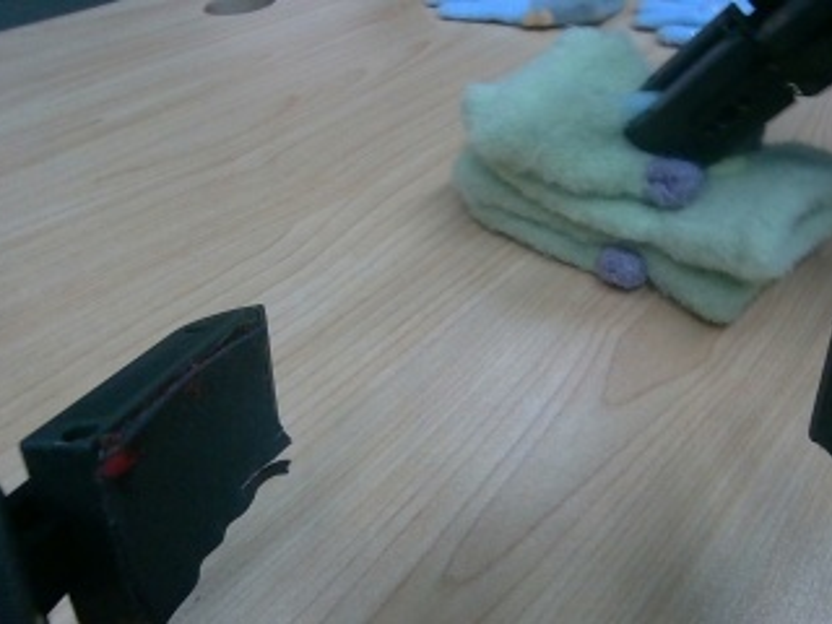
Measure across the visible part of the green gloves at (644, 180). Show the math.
True size: about 10.9 cm
Endpoints: (474, 86), (797, 264)
Size in the image = sqrt((797 - 474)^2 + (264 - 86)^2) = 369 px
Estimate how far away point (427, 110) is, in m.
0.269
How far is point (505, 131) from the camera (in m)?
0.168
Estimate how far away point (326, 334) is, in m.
0.168
